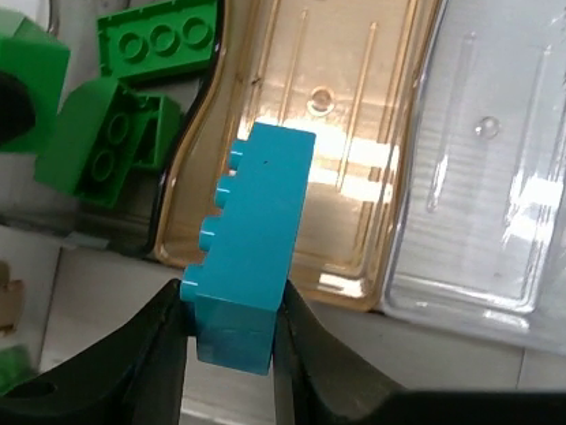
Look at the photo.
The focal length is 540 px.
- Determine whether the cyan lego is narrower than 2in. (Y/N)
- Y
- So how long's the cyan lego? Reply in plain English.
- Somewhere around 2.7in.
- Please report the distance between the lens and the cyan lego. Reply in plain English.
- It's 5.0in away.
